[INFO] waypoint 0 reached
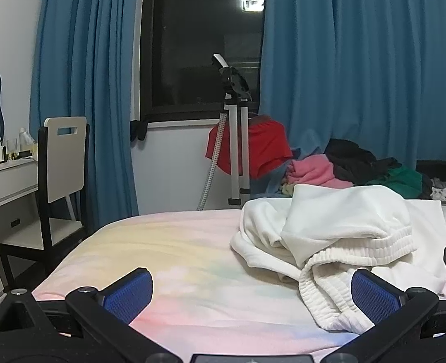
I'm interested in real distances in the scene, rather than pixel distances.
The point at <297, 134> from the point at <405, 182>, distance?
0.69 metres
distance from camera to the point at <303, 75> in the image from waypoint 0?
1.68 metres
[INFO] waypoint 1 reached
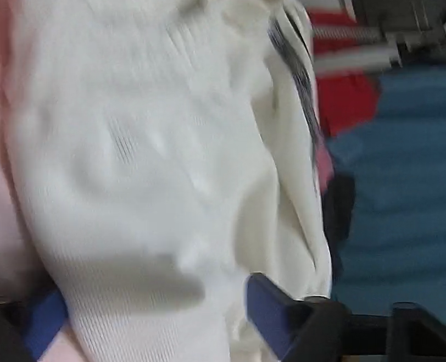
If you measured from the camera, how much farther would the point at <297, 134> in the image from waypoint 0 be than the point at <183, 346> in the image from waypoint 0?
1.44 metres
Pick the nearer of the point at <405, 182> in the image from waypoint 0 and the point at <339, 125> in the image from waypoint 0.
the point at <405, 182> in the image from waypoint 0
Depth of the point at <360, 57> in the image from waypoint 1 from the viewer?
1.05 metres
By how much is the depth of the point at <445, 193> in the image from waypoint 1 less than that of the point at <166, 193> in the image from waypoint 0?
0.27 metres
